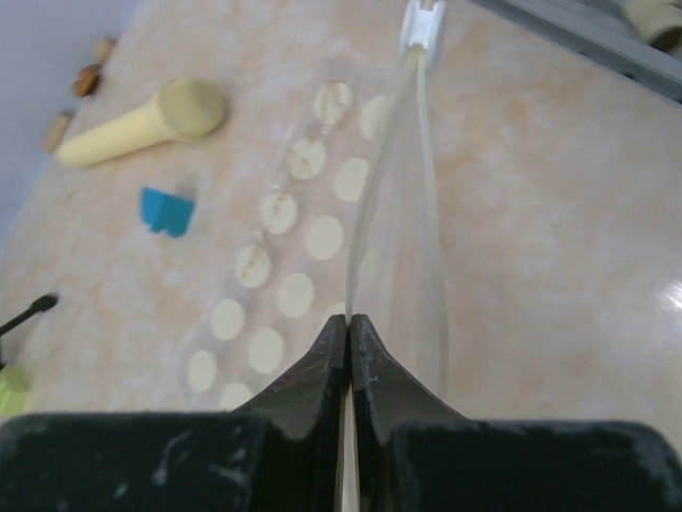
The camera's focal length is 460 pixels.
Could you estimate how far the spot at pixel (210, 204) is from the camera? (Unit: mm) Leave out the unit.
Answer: 384
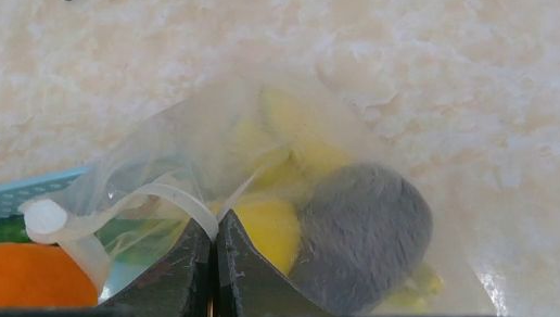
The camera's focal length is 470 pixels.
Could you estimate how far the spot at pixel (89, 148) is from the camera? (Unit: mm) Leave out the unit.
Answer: 429
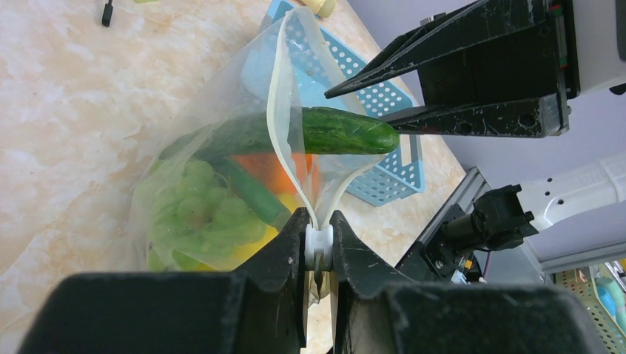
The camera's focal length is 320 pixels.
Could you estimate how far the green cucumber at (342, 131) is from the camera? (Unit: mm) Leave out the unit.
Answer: 168
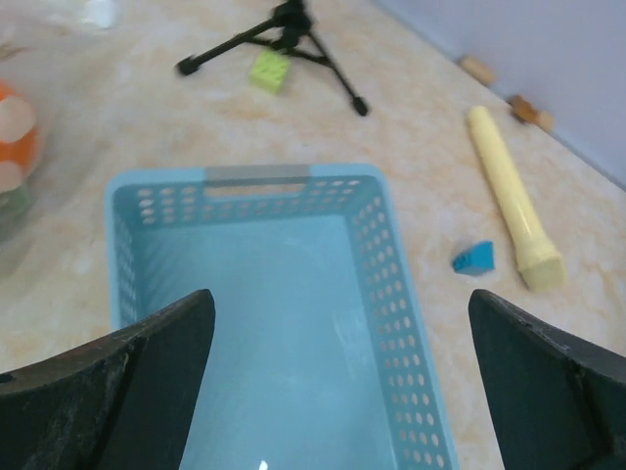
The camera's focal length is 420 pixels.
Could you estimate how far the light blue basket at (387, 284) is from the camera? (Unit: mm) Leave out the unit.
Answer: 358
